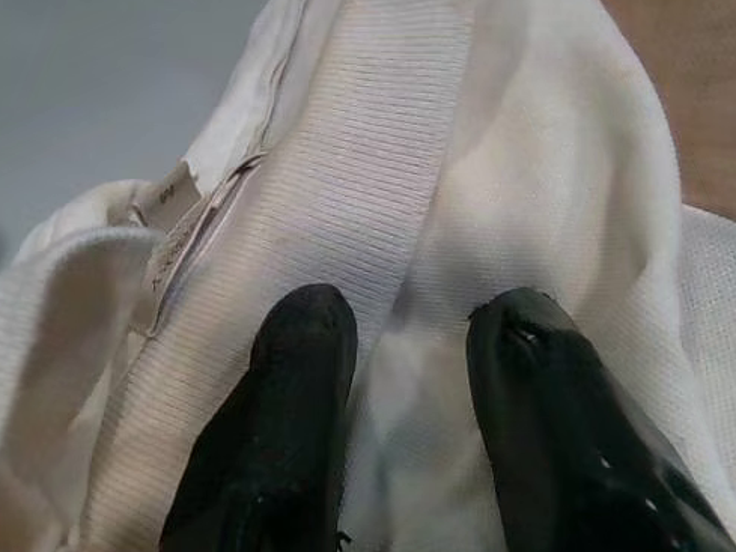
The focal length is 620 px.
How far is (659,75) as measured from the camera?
130mm

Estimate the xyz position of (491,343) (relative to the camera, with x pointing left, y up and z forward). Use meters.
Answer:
(-0.017, -0.009, 0.086)

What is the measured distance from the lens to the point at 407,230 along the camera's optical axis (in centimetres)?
11.0

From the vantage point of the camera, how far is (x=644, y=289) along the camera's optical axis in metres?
0.096

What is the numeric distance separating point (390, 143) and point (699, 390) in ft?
0.216

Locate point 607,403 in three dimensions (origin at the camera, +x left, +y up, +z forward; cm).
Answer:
(-2.7, -1.4, 6.8)

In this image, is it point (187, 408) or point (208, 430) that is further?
point (187, 408)

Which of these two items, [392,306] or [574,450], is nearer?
[574,450]

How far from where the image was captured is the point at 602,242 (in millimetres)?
108

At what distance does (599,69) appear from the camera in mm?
121

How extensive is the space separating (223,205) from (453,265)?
1.86 inches

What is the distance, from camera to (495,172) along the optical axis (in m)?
0.118

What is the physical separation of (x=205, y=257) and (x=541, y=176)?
0.065 metres

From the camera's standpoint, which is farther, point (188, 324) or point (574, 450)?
point (188, 324)

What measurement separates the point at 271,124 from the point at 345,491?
0.081m

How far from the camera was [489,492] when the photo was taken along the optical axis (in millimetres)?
90

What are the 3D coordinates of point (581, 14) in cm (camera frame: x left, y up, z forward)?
(-4.5, 5.5, 12.8)

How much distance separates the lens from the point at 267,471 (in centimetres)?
6.2

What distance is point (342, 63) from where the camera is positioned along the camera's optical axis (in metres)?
0.122

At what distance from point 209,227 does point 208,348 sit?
1.11 inches
